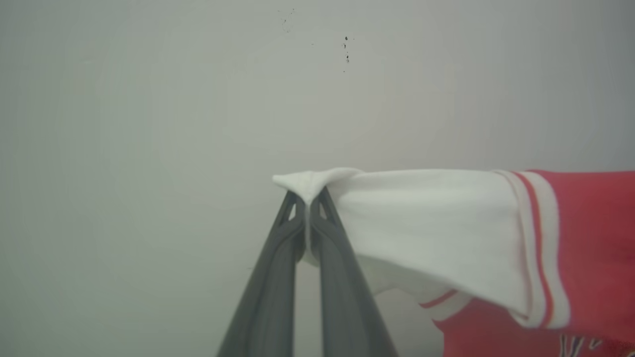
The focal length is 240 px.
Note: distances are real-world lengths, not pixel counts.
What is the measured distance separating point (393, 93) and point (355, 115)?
7.4 centimetres

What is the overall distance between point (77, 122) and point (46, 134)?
0.056 m

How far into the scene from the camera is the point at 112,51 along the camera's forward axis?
1.225 ft

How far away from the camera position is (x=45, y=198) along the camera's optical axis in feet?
1.300

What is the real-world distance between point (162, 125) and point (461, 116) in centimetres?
50.3

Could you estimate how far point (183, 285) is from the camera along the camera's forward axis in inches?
18.49

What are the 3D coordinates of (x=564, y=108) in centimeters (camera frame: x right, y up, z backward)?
(42.9, 10.9, -39.1)

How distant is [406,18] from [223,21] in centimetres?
29.8

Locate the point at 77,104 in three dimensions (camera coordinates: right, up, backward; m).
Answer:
(-0.394, 0.112, -0.384)

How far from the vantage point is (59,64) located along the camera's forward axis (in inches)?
14.52

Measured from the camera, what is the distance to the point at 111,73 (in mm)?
380

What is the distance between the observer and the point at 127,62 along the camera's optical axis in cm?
38.0

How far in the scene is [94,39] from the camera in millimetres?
367

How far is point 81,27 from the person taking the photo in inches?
14.20
